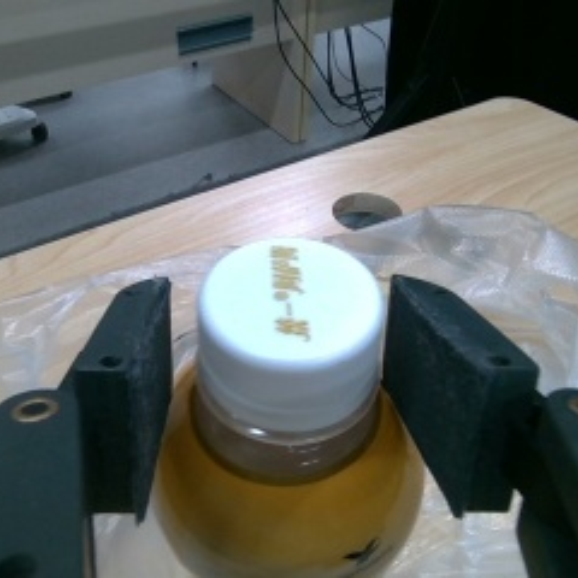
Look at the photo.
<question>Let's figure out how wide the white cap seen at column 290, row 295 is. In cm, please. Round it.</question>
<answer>Around 2cm, I'd say.</answer>
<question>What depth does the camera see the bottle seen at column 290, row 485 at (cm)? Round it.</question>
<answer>Close to 8cm.</answer>
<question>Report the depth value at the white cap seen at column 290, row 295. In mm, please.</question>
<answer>The white cap seen at column 290, row 295 sits about 71mm away.</answer>
